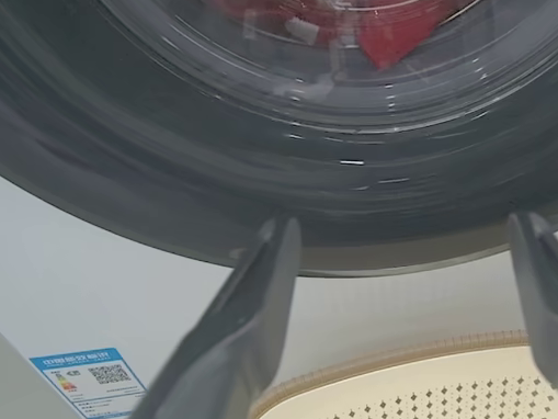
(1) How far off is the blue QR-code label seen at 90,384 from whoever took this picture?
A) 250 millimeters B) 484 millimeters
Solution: B
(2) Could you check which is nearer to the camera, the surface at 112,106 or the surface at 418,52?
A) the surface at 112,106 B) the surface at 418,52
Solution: A
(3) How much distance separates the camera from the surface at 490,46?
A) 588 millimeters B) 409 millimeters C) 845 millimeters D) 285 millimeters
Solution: D
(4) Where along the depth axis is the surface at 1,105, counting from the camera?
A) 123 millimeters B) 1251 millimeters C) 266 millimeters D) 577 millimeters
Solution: C
